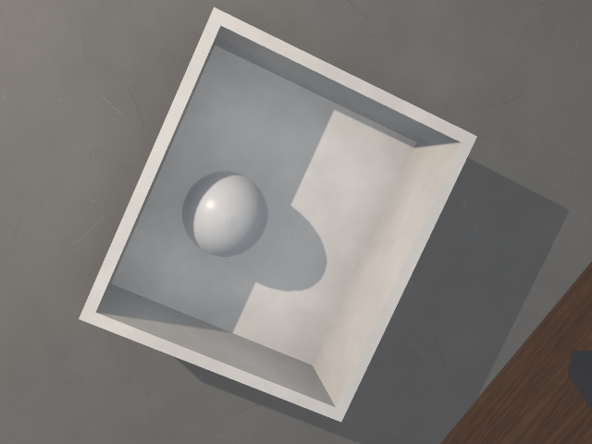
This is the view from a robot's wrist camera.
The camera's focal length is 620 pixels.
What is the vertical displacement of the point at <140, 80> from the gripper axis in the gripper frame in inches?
0.4 inches up
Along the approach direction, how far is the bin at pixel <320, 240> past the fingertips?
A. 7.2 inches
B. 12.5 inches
B.
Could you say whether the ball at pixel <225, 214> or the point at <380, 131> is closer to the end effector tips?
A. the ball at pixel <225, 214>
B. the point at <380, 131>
A.
